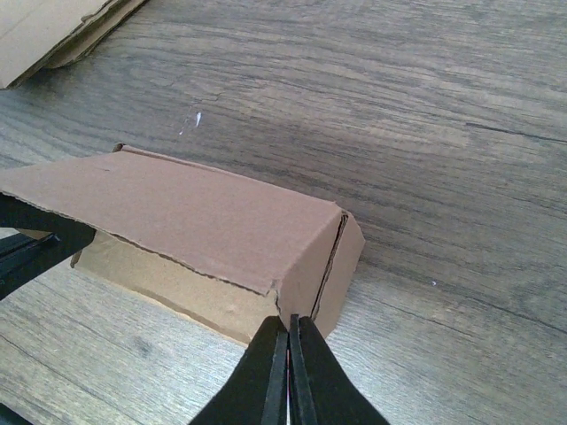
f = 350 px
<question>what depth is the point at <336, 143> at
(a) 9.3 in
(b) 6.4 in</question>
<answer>(a) 9.3 in</answer>
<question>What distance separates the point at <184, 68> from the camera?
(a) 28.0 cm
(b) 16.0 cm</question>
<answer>(a) 28.0 cm</answer>
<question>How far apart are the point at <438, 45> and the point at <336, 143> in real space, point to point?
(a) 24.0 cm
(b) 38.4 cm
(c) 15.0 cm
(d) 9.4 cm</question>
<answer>(d) 9.4 cm</answer>
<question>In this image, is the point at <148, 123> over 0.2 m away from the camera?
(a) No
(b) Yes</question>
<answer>(b) Yes</answer>
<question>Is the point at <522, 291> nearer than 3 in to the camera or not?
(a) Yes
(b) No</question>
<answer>(b) No</answer>
